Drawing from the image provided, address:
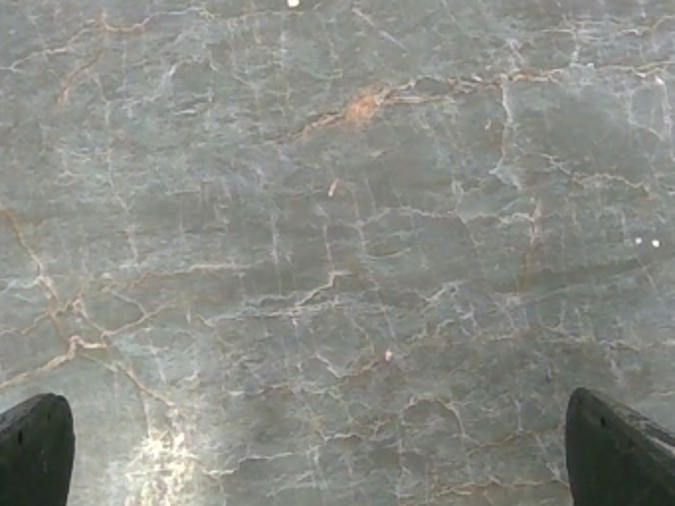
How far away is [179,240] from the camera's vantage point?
347 mm

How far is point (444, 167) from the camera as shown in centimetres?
36.0

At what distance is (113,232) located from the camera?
1.135 feet

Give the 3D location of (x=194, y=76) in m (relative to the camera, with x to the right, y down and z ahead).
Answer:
(-0.060, -0.074, 0.362)

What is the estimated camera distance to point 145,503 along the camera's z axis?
12.72 inches

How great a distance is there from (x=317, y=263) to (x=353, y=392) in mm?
54

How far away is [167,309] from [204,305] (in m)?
0.015

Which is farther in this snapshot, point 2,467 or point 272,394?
point 272,394

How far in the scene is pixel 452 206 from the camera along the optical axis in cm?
35.6

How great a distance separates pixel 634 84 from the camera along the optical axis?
373 millimetres

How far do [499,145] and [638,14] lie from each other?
88mm

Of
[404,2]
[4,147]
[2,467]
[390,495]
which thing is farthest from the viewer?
[404,2]

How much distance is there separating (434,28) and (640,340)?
0.516 ft

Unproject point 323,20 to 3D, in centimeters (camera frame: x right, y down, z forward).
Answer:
(-0.6, -9.9, 37.1)

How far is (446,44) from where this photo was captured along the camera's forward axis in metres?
0.372

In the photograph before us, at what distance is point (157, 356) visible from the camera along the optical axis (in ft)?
1.102

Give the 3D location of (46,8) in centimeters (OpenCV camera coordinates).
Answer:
(-12.3, -10.3, 36.5)

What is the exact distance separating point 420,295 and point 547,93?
10.4 centimetres

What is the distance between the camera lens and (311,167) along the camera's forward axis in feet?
1.170

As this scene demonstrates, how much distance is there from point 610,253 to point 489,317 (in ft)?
0.190

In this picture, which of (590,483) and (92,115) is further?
(92,115)

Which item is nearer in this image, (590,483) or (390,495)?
(590,483)

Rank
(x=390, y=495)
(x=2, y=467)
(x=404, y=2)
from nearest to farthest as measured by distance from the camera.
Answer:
(x=2, y=467)
(x=390, y=495)
(x=404, y=2)
